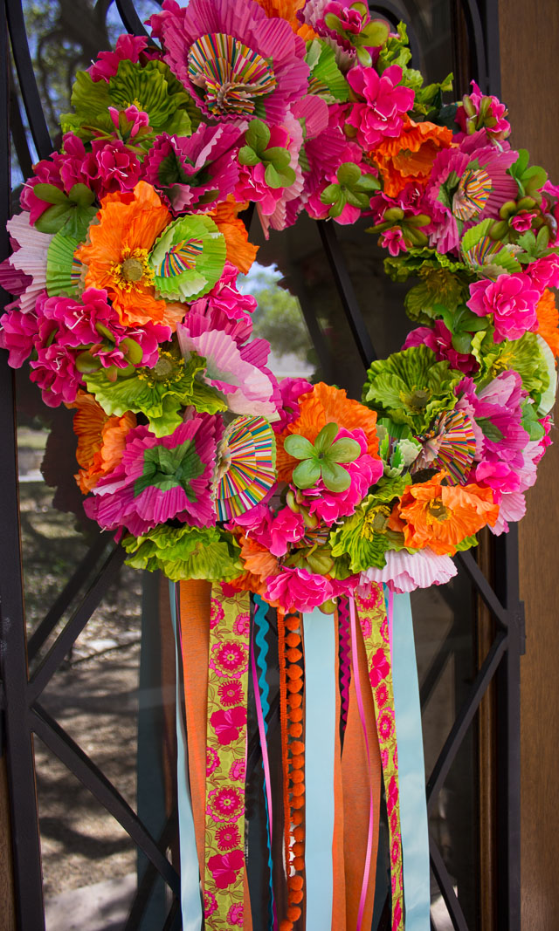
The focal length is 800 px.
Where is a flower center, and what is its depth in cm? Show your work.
Pixel: (228, 73)
Opposite edges: (193, 43), (257, 97)
Span in the image = √((257 - 193)² + (97 - 43)²) = 84 px
Physical span ≈ 6.1 cm
Depth = focal length · physical span / span in the image = 800 · 6.1 / 84 = 58.1 cm
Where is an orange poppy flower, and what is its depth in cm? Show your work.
Pixel: (127, 255)
Opposite edges: (120, 192), (135, 322)
Span in the image = √((135 - 120)² + (322 - 192)²) = 131 px
Physical span ≈ 9.1 cm
Depth = focal length · physical span / span in the image = 800 · 9.1 / 131 = 55.6 cm
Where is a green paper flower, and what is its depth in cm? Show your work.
Pixel: (156, 391)
Opposite edges: (87, 389), (224, 400)
Span in the image = √((224 - 87)² + (400 - 389)²) = 137 px
Physical span ≈ 9.9 cm
Depth = focal length · physical span / span in the image = 800 · 9.9 / 137 = 57.8 cm
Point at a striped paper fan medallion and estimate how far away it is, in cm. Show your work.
Pixel: (244, 467)
Opposite edges: (229, 519), (257, 417)
Span in the image = √((257 - 229)² + (519 - 417)²) = 106 px
Physical span ≈ 7.9 cm
Depth = focal length · physical span / span in the image = 800 · 7.9 / 106 = 59.6 cm
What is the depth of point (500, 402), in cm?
67.5
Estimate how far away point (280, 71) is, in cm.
59.1
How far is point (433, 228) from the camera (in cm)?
69.0
